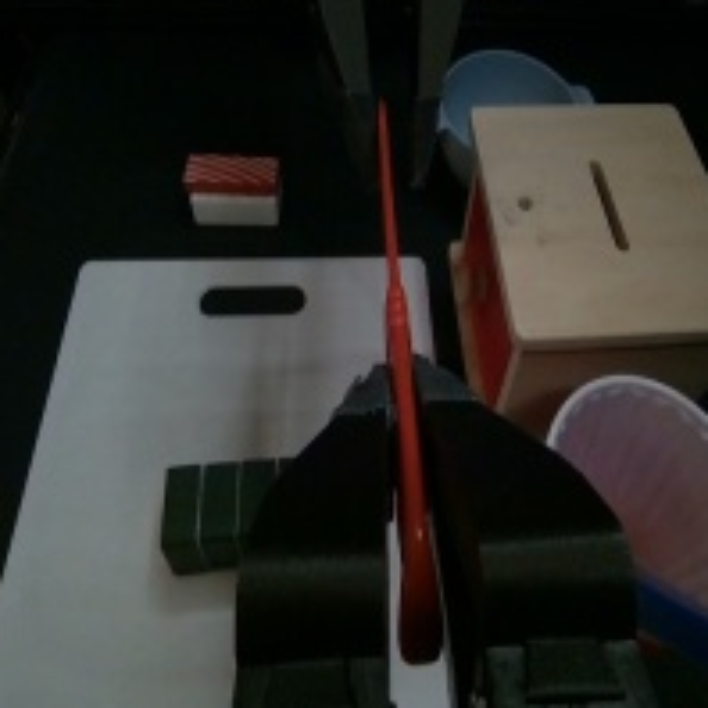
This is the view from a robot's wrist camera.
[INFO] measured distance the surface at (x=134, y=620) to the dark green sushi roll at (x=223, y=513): 7.3 cm
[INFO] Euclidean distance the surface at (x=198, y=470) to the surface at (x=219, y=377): 8.0 cm
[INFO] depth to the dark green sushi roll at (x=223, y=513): 32.4 cm
